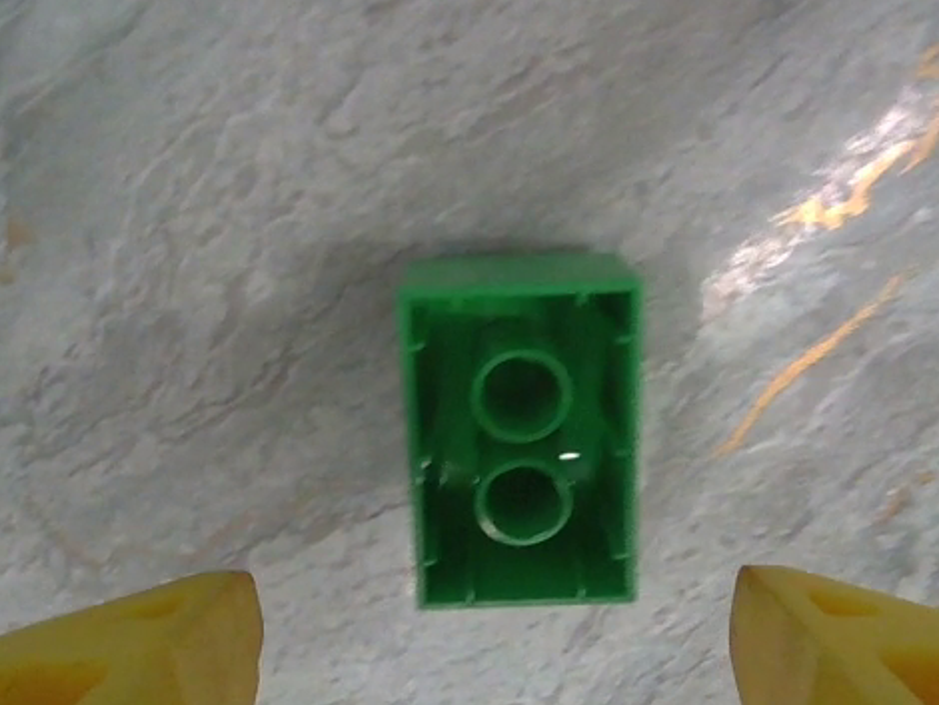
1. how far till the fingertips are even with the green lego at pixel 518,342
2.9 cm.
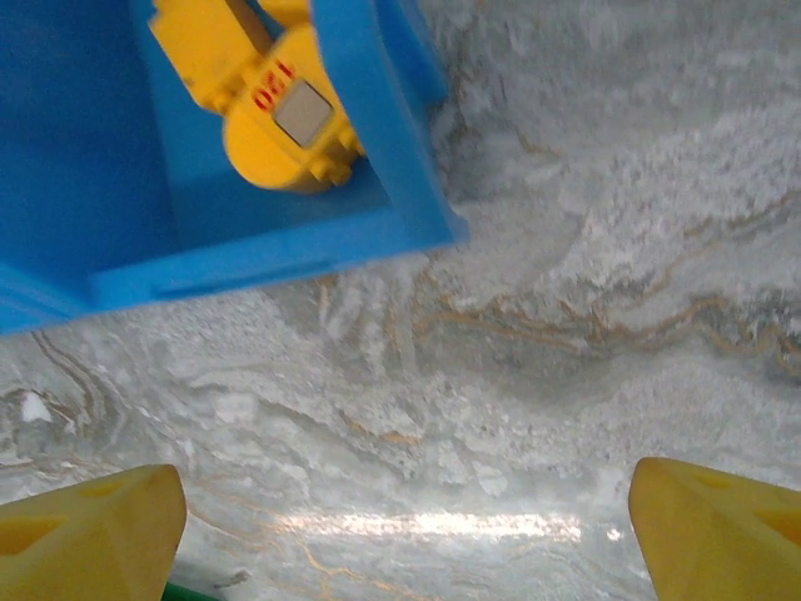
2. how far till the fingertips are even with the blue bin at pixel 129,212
13.3 cm.
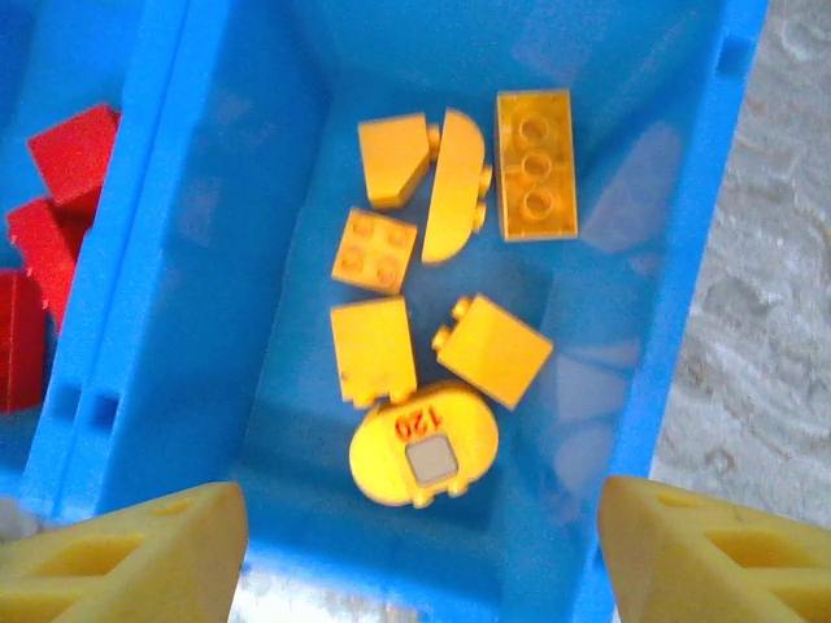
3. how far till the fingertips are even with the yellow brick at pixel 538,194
15.2 cm.
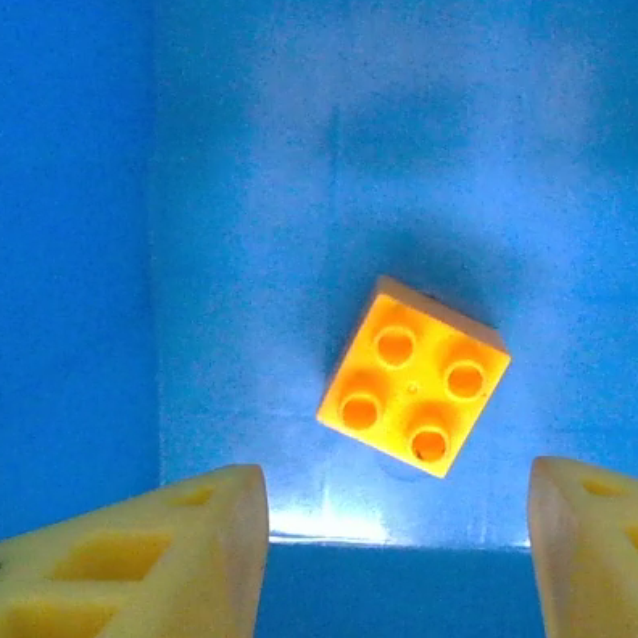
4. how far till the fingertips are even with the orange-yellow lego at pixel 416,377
4.0 cm.
